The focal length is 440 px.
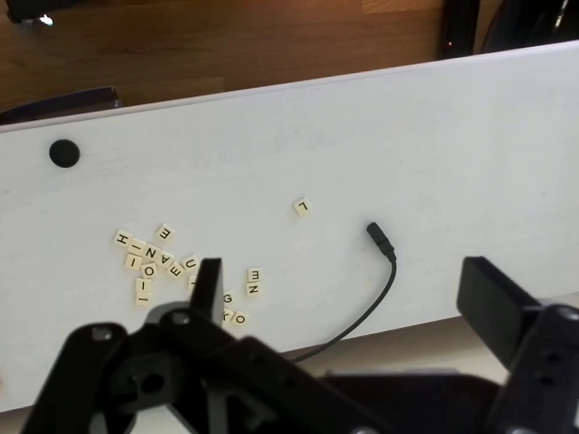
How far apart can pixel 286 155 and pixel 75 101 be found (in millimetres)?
553

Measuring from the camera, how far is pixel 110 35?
3.406ft

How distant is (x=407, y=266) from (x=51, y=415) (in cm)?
58.4

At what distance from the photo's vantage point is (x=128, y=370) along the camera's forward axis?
106 mm

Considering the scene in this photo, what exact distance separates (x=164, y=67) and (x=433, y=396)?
1.12m

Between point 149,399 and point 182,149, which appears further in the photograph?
point 182,149

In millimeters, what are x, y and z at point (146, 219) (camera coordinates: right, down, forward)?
(-175, 3, 531)

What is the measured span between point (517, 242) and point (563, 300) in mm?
165

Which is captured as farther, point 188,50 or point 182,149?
point 188,50

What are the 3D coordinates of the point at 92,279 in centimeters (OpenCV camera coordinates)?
(-24.6, 7.8, 53.8)

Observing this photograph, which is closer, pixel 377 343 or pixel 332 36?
pixel 377 343

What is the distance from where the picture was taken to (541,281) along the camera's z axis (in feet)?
2.24

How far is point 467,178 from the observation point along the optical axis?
1.980 feet

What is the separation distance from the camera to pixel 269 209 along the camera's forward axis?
55.9 centimetres

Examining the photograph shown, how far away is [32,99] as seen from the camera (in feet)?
3.45

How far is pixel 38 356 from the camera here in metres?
0.55

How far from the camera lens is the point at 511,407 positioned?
0.08 metres
